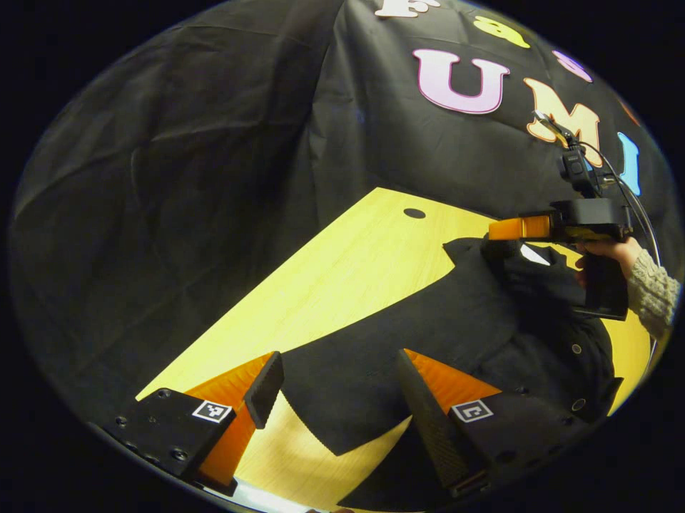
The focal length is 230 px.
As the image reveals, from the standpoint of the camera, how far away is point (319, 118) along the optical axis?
0.642 metres

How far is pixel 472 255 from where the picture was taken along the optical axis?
1.091 feet

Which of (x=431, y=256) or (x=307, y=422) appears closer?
(x=307, y=422)

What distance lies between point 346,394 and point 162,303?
463mm

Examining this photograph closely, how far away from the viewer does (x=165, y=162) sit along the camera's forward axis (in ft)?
0.957

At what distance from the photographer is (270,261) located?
73.9 cm

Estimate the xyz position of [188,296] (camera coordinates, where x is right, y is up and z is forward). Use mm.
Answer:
(-379, -109, 453)

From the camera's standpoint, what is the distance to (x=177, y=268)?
0.408 m

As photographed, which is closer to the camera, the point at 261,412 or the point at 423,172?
the point at 261,412

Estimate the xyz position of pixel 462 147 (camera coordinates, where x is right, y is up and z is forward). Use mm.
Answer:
(373, 386, 554)

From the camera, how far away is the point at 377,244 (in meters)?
0.382

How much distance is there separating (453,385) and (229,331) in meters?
0.236

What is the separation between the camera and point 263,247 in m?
0.685

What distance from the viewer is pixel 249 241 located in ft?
2.030

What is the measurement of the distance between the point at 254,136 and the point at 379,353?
59.1cm

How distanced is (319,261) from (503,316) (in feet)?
0.930

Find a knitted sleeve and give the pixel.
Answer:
(653,296)

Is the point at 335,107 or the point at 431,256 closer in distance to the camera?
the point at 431,256
